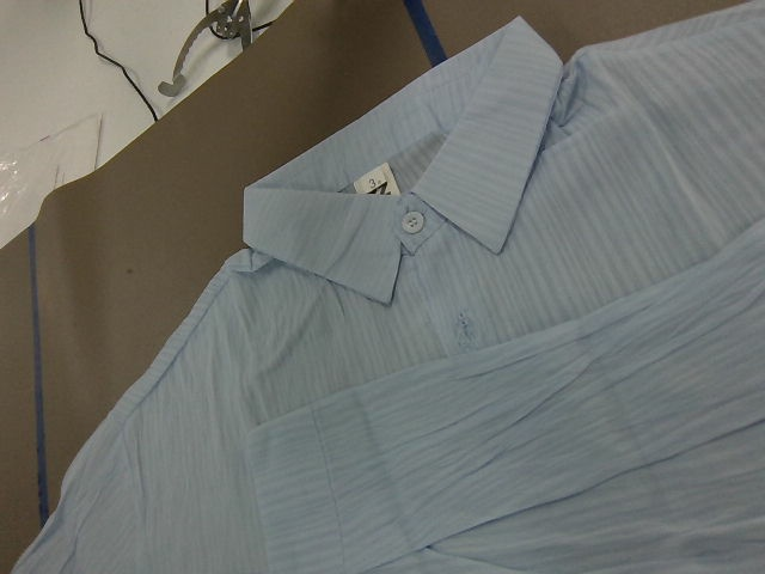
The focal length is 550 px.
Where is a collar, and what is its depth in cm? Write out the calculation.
Location: (490, 96)
Edges: (298, 267), (551, 105)
Apparent size = sqrt((551 - 298)**2 + (267 - 105)**2) = 300 px
Real size ~ 17.0 cm
Distance = focal length * real size / apparent size = 550 * 17.0 / 300 = 31.2 cm
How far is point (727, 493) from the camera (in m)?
0.209
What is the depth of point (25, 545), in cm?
41.1
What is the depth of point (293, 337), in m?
0.332
